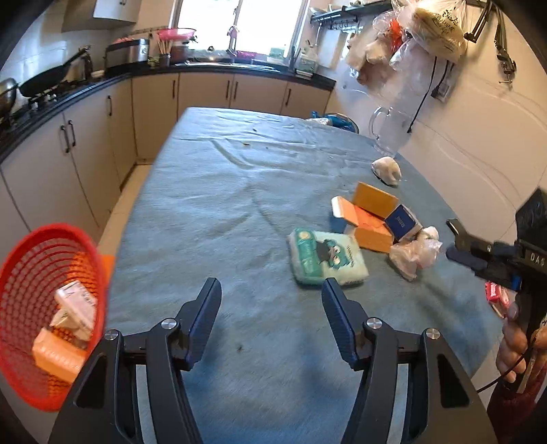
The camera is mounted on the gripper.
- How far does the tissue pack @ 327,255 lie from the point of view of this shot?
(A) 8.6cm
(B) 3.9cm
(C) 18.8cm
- (C)
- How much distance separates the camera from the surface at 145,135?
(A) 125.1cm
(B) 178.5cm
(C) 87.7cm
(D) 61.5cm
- (A)
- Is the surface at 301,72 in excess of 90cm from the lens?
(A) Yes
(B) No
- (A)
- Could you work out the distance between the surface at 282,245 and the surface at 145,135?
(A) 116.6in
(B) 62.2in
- (B)
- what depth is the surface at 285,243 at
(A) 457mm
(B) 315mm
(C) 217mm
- (C)
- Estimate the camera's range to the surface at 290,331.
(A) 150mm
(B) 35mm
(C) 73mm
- (A)
